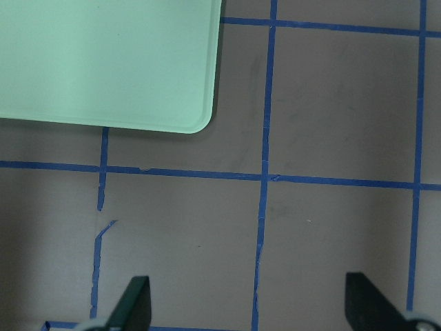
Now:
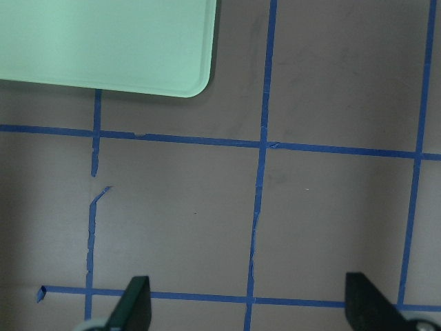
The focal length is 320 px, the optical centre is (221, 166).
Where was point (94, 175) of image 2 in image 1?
[100, 209]
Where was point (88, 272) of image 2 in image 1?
[92, 306]
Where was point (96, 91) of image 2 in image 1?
[103, 128]
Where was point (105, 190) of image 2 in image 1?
[110, 224]
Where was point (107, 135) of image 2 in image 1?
[113, 170]
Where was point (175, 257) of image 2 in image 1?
[179, 291]
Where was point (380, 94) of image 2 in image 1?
[376, 128]
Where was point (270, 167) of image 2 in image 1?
[272, 200]
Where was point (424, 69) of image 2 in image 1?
[418, 103]
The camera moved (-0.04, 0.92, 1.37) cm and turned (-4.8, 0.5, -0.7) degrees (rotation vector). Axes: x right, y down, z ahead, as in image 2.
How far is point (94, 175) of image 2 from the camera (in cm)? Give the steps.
In image 1: (100, 209)
Lens distortion: small
Corrected for the turn = (100, 209) rotated by (4.8, -0.5, 0.7) degrees = (97, 181)
Parallax in y = 181 - 175 = 6 px, too small to triangulate
Depth ≈ 47.0 cm
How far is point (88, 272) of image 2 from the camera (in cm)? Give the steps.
In image 1: (92, 306)
Lens distortion: small
Corrected for the turn = (92, 306) rotated by (4.8, -0.5, 0.7) degrees = (91, 274)
Parallax in x = 91 - 88 = 3 px, too small to triangulate
Depth ≈ 48.0 cm
